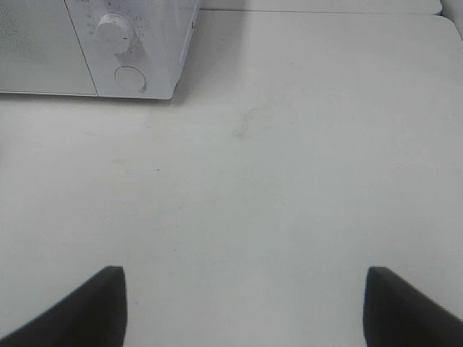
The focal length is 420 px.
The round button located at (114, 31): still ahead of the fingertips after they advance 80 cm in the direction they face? nope
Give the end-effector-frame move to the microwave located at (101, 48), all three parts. left: 14.7 cm, up: 4.8 cm, forward: 37.4 cm
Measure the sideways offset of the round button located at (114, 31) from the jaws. left: 12.7 cm
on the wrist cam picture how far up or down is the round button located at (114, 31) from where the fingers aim up: 6.5 cm
